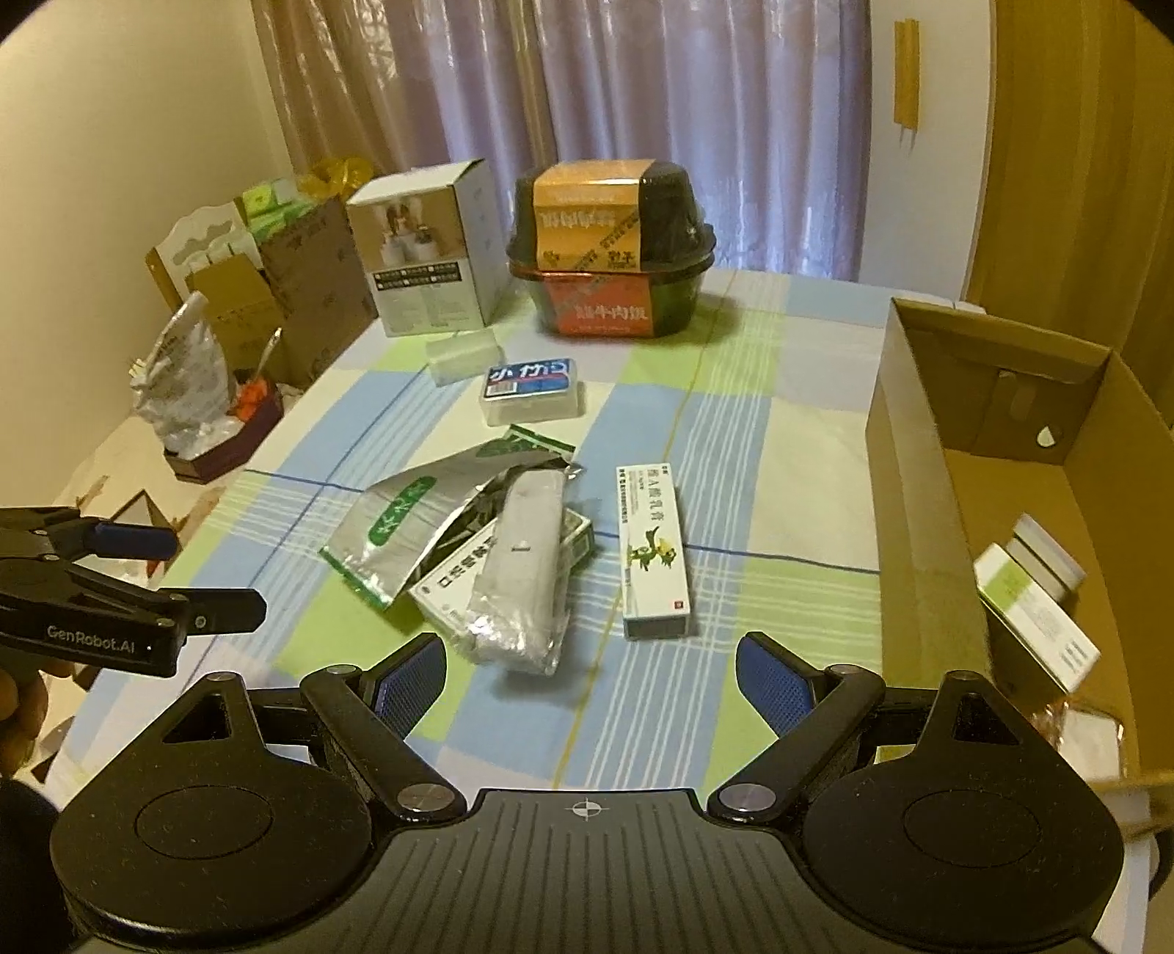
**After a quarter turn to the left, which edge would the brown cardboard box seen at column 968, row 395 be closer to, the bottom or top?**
Top.

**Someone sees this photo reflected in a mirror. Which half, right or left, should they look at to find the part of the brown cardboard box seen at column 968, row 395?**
Left.

